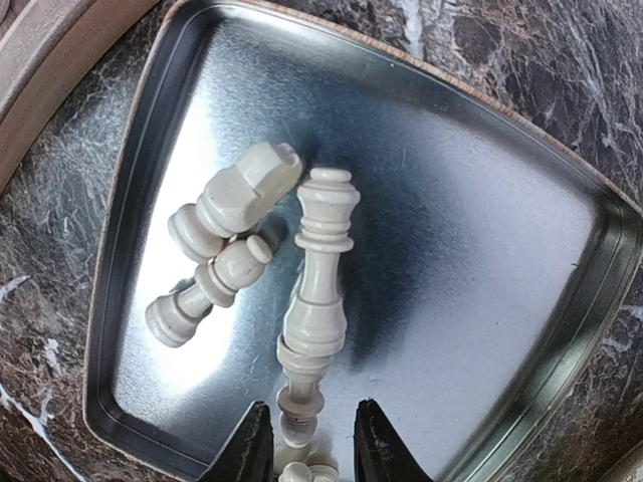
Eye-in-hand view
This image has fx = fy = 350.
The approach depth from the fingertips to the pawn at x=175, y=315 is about 11 mm.
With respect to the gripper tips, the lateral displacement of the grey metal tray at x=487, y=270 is 56 mm to the right.
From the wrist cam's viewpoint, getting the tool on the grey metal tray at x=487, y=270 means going up.
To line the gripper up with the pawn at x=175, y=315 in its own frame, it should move 40 mm to the left and 29 mm up.
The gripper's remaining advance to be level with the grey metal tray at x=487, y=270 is 25 mm.
